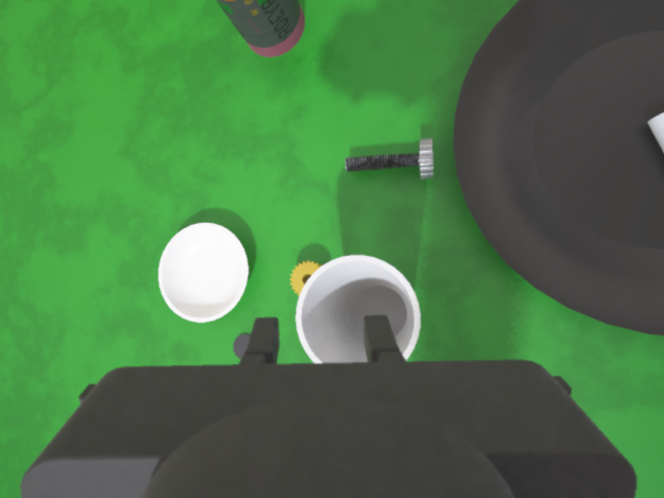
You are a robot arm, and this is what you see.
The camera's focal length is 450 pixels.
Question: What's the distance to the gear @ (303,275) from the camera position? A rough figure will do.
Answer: about 13 inches

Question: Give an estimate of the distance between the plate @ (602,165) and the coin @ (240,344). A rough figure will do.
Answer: about 12 inches

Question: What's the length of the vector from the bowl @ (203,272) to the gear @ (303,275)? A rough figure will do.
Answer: about 4 inches

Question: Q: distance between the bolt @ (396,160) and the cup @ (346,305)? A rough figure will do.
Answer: about 4 inches

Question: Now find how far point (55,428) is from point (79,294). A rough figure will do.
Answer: about 5 inches

